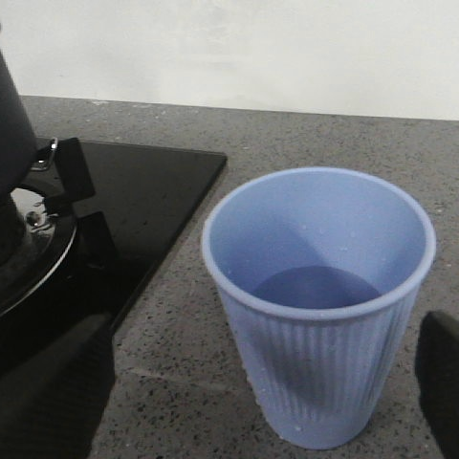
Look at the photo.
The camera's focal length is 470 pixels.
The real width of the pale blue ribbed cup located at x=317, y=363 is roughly 8 cm.
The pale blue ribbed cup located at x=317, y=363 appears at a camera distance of 16 cm.
